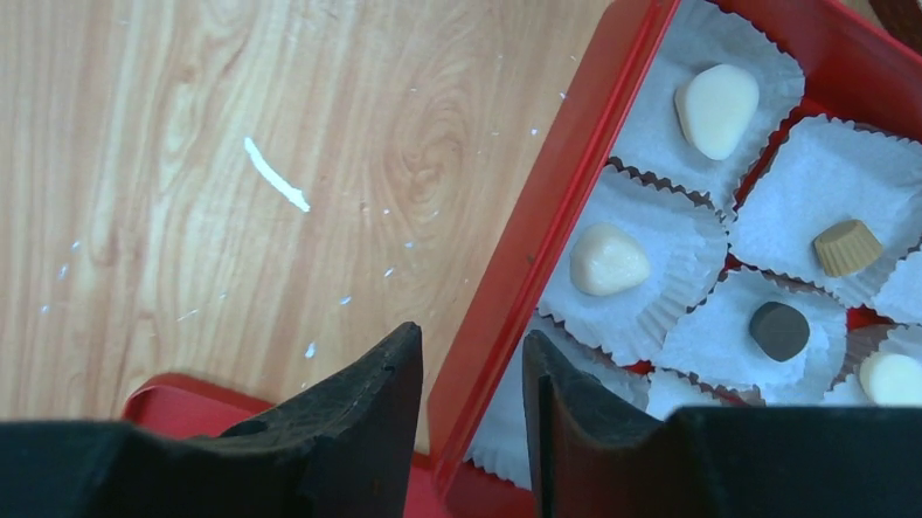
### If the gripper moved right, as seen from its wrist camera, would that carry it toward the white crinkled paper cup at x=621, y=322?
yes

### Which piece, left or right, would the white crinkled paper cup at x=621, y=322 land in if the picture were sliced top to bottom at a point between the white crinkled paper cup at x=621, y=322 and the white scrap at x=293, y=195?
right

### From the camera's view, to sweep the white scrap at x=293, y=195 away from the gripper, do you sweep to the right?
no

